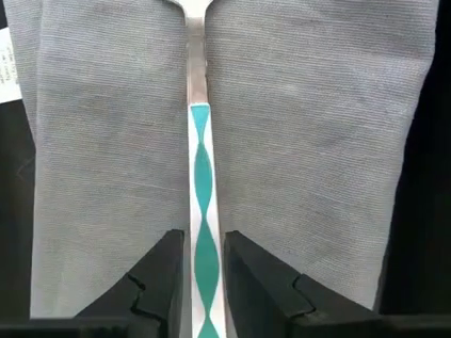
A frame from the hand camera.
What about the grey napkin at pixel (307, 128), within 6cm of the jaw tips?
yep
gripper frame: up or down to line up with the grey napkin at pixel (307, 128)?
You'd move up.
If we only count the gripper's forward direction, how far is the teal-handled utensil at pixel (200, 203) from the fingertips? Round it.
The teal-handled utensil at pixel (200, 203): 1cm.
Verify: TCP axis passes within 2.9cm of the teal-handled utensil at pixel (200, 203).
yep
